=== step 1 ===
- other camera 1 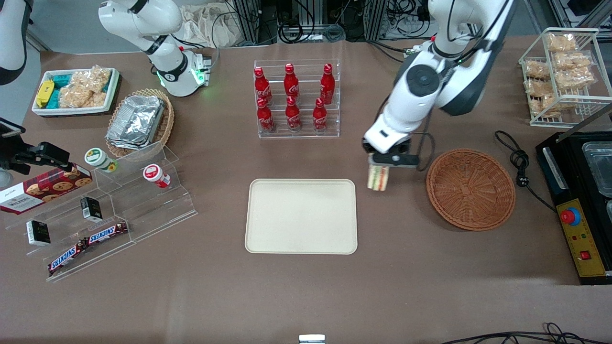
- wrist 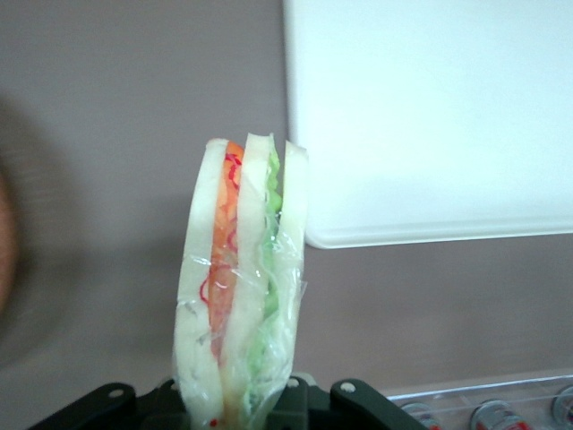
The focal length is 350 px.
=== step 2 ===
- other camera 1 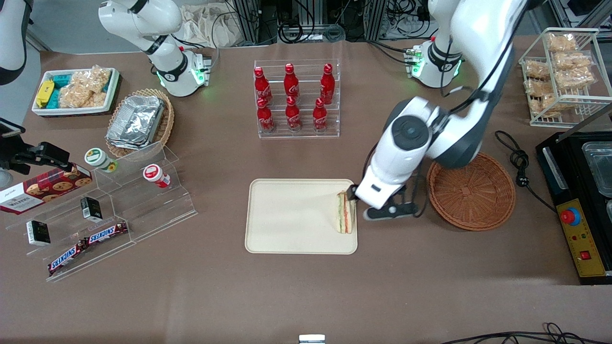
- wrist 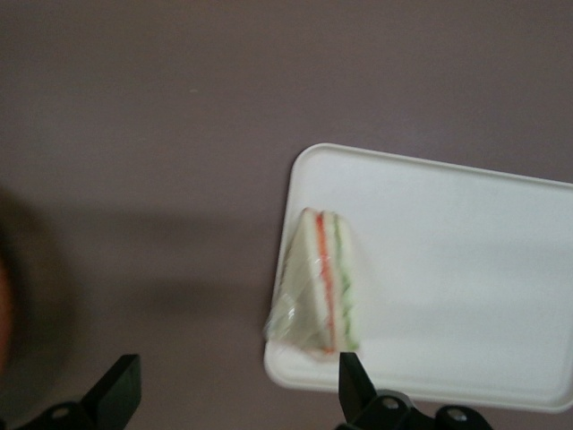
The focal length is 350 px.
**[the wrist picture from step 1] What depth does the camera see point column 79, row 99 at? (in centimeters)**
It's 31.4 centimetres away.

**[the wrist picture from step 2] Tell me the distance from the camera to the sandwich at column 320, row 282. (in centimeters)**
That's 34.3 centimetres.

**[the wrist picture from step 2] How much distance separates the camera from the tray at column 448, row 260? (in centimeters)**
Roughly 38.8 centimetres.

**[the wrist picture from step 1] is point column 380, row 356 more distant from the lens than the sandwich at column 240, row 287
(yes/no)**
yes

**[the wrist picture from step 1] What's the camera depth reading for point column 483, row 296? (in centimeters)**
The depth is 37.9 centimetres.

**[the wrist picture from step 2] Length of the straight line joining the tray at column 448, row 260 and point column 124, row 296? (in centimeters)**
It's about 35.7 centimetres.

